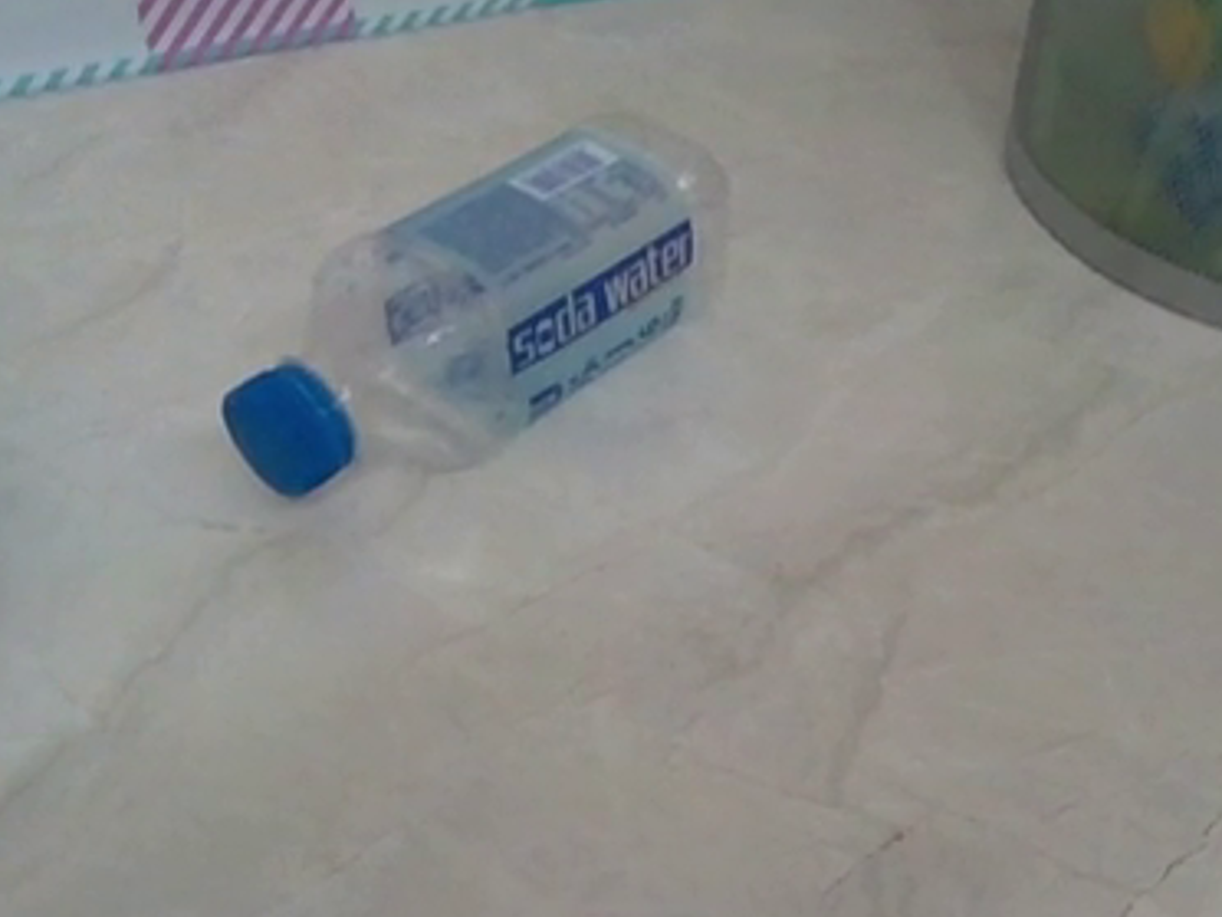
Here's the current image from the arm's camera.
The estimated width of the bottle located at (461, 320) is 6.4 centimetres.
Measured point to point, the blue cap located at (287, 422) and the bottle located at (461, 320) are 5.1 centimetres apart.
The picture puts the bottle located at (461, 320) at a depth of 33.5 centimetres.
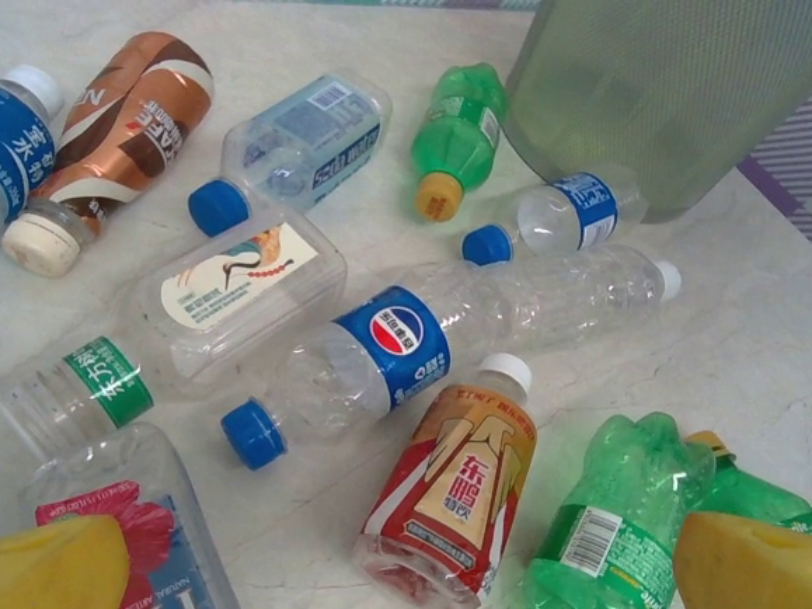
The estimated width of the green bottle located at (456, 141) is 5.6 centimetres.
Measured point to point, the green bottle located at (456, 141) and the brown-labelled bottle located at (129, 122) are 20.5 centimetres apart.
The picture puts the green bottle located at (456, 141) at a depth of 37.8 centimetres.
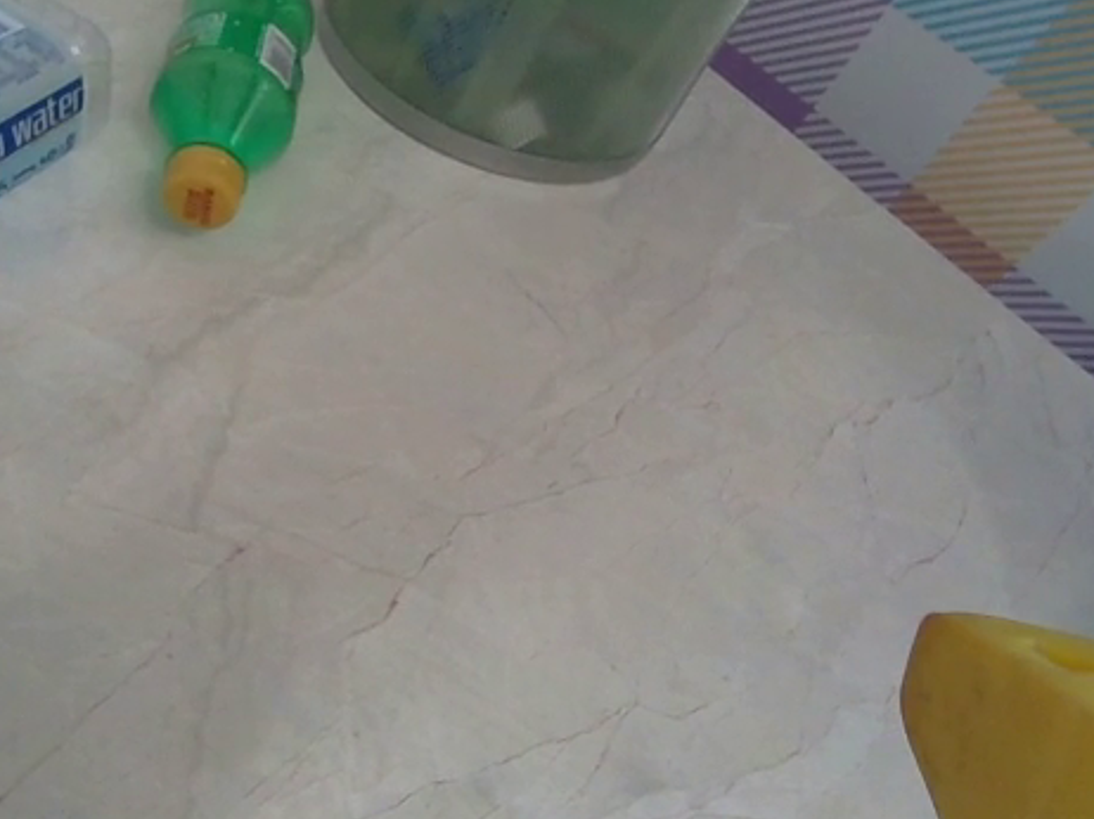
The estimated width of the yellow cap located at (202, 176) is 3.0 centimetres.
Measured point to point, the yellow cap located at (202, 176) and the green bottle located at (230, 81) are 4.6 centimetres apart.
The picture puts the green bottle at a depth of 37.3 centimetres.
